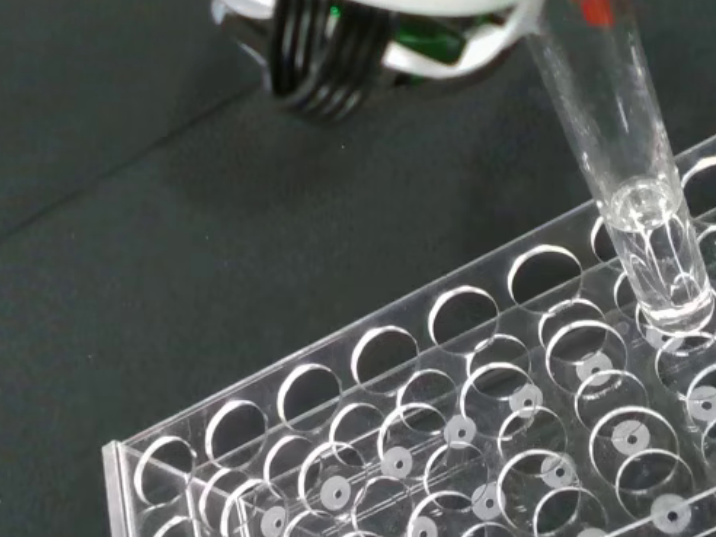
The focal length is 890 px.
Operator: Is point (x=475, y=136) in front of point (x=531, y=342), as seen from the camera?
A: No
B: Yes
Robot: A
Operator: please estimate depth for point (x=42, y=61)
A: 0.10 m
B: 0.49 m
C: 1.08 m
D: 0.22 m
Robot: B
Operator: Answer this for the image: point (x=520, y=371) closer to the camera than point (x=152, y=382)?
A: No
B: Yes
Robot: B
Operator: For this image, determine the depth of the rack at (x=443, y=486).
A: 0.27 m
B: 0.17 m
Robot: A
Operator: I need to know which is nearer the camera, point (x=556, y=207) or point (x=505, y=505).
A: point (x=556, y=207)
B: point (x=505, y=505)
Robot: B
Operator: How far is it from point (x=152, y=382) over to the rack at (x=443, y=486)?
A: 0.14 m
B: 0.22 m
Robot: A
